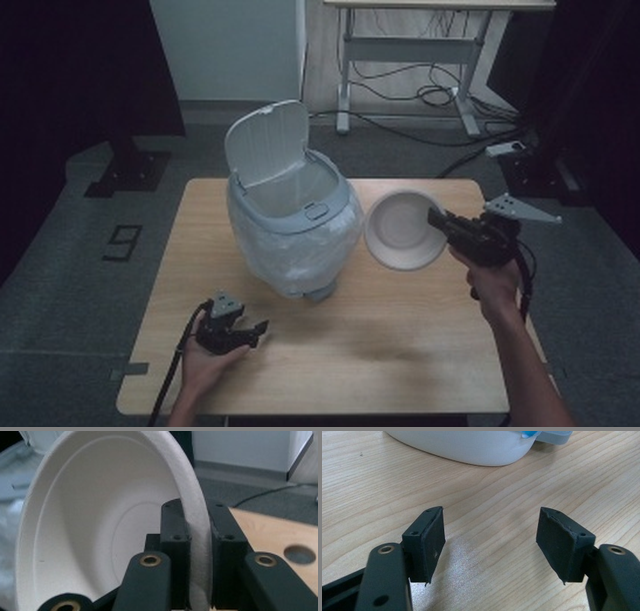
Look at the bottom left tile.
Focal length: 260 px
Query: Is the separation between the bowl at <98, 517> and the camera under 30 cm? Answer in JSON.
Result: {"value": true}
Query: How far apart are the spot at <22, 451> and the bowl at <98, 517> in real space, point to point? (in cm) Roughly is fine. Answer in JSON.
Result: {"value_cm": 24}
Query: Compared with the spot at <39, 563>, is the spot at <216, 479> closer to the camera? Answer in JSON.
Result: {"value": false}
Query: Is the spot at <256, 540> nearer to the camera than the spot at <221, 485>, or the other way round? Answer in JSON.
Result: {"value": "spot at <256, 540>"}
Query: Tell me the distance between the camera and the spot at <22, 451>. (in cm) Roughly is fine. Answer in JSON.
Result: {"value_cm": 36}
